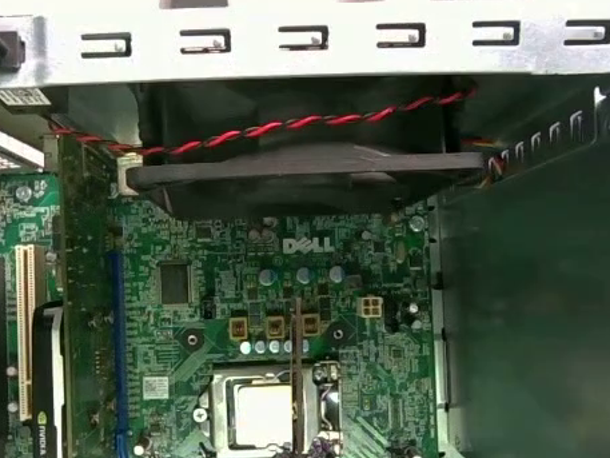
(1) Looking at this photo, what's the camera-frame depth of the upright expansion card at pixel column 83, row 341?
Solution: About 20.7 centimetres.
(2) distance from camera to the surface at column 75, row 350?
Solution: About 19.8 centimetres.
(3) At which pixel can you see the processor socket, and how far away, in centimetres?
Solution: column 258, row 417, 25.9 centimetres
